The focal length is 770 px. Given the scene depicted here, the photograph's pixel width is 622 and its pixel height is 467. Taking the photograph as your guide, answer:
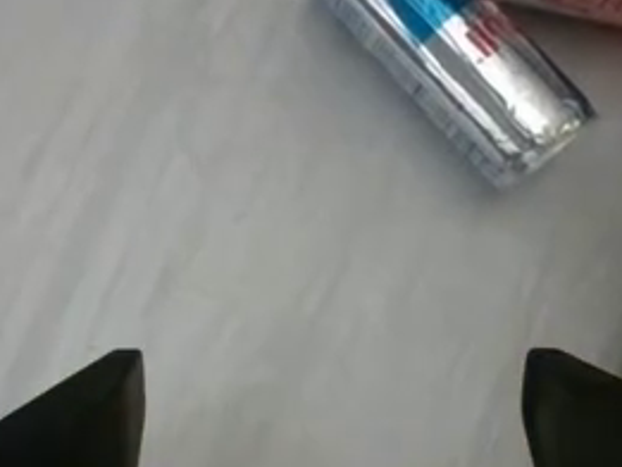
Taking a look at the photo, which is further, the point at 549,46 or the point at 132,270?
the point at 549,46

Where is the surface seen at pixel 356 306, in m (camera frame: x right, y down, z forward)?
(0.018, 0.031, 0.326)

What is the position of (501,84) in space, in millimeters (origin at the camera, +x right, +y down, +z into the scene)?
(75, -59, 315)

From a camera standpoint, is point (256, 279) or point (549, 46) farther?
point (549, 46)

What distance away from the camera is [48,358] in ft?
0.99

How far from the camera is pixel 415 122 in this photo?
1.160ft

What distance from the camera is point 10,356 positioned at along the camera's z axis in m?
0.30

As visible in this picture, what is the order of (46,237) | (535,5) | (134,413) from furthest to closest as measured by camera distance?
(535,5) → (46,237) → (134,413)

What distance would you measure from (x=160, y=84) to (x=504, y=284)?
17.3cm

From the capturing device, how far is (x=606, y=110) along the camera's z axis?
373mm

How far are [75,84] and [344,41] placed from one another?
123 mm

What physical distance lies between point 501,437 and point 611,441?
24.9 cm

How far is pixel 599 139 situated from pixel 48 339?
0.861ft

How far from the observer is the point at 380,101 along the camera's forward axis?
0.35 meters

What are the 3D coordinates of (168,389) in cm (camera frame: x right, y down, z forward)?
(-5.8, 6.3, 30.6)

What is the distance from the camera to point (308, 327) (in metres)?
0.32

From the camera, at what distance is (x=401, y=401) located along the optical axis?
0.32 m

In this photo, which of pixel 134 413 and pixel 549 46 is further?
pixel 549 46

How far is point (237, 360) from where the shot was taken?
312 mm

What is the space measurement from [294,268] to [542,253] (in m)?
0.11

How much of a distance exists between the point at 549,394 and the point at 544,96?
23.8 centimetres

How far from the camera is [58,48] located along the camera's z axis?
1.100 ft

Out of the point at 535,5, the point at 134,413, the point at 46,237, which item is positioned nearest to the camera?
the point at 134,413
